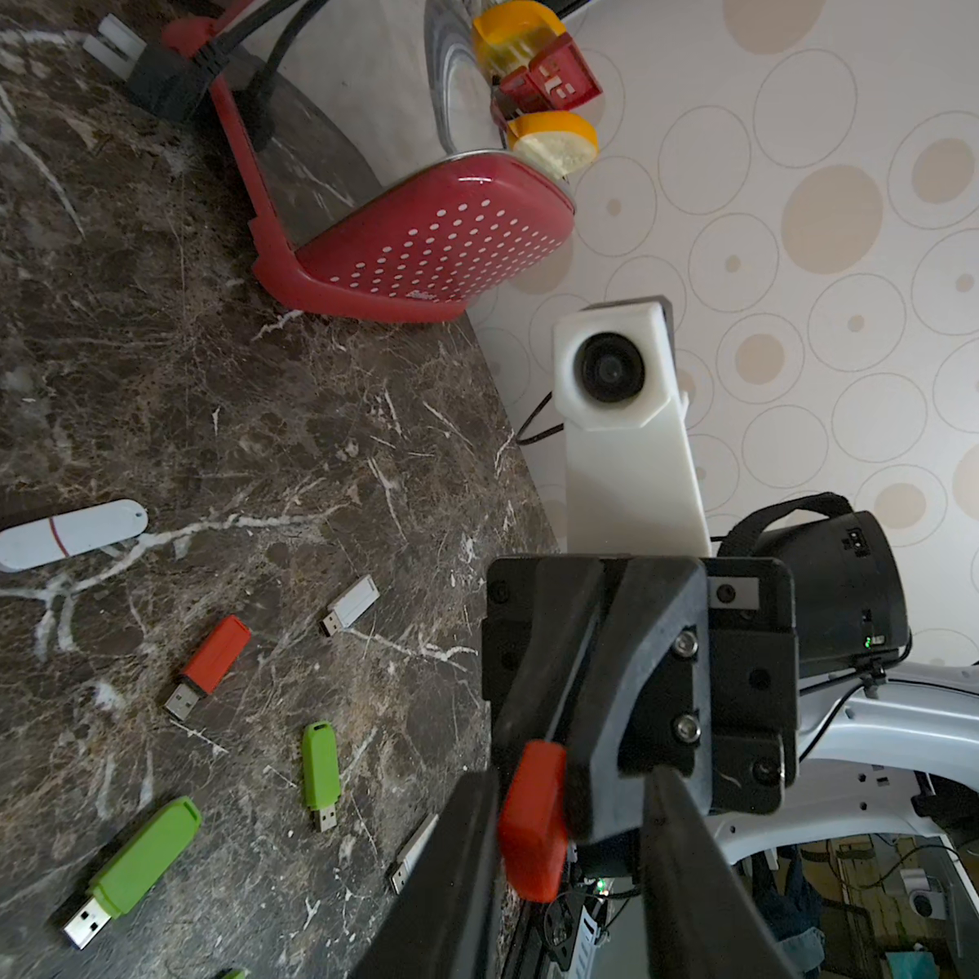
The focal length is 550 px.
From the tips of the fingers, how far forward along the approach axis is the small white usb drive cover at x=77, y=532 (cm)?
14.6 centimeters
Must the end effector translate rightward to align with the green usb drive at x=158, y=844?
nope
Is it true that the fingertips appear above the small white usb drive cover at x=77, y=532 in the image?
nope
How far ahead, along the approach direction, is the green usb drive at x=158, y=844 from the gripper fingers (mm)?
86 millimeters
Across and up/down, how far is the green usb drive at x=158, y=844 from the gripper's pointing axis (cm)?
17.8 centimeters left, 14.9 centimeters down
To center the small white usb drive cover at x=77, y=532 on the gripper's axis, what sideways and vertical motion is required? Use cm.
21.7 centimeters left, 3.7 centimeters down
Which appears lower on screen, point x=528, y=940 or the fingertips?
point x=528, y=940
